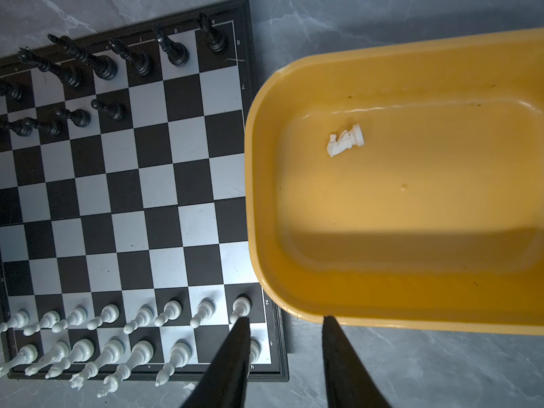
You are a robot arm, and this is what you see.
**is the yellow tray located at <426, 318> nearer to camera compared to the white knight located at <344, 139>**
Yep

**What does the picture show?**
A chessboard with black and white pieces sits beside a yellow bin holding a white chess piece, with dark gripper fingers at the bottom edge.

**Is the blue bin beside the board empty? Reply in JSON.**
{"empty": false, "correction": "the bin is yellow, not blue"}

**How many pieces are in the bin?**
Just one

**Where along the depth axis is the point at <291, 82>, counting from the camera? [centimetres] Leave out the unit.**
15.4

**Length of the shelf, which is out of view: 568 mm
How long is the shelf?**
The shelf is 568 mm long.

